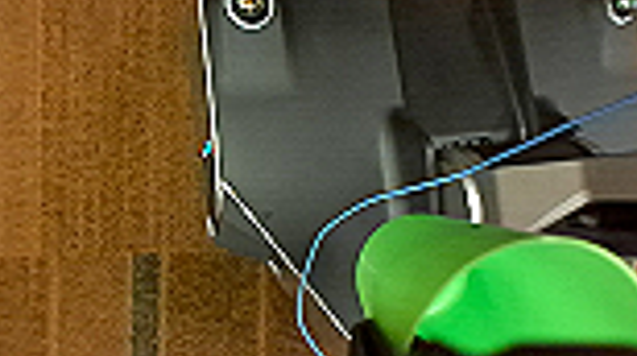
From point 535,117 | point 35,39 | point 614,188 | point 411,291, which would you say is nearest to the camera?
point 411,291

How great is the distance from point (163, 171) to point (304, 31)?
386mm

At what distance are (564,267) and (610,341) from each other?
0.090 feet

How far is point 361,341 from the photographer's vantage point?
13.8 centimetres

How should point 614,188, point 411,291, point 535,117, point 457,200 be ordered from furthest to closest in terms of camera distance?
1. point 535,117
2. point 457,200
3. point 614,188
4. point 411,291

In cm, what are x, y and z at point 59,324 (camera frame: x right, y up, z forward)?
(-44.2, -25.1, 63.3)

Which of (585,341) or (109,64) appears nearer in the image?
(585,341)

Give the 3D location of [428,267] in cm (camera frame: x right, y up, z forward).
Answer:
(4.0, -3.2, 13.7)

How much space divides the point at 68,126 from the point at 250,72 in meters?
0.41

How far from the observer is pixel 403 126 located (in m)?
0.42

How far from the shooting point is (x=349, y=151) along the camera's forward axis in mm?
420

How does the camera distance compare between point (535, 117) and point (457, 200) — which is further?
point (535, 117)

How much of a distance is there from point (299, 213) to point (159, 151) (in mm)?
376

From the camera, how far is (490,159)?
0.35 meters

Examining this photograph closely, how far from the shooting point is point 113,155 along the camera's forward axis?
64.3 cm

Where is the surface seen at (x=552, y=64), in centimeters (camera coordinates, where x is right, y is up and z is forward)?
(31.8, 15.5, 51.6)

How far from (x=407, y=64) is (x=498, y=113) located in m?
0.14

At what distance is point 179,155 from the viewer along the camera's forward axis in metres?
0.67

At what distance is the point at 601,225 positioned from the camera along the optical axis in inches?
11.83

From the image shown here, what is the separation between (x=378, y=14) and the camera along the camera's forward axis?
0.45 metres

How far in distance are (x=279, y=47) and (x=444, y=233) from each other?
12.75 inches

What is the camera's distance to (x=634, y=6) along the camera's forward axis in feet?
1.78

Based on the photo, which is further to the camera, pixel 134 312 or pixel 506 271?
pixel 134 312
